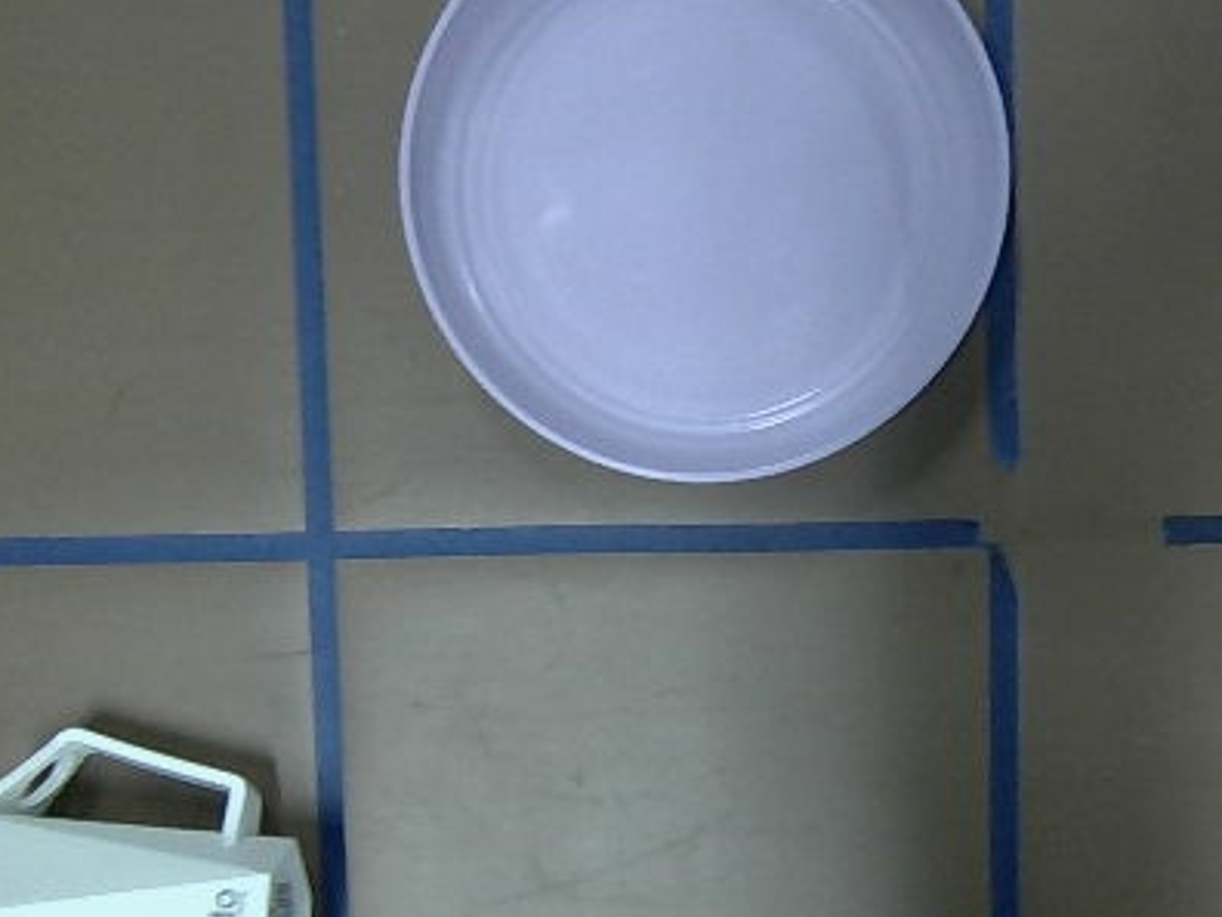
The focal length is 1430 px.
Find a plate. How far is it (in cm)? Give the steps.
Pixel: (705, 143)
Edges: (399, 172), (1007, 172)
Apparent size = 1007 - 399 = 608 px
Physical size ≈ 20.0 cm
Distance = focal length · physical size / apparent size = 1430 · 20.0 / 608 = 47.0 cm
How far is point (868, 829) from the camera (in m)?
0.51
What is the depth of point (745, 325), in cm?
49.3
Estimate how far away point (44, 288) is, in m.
0.50
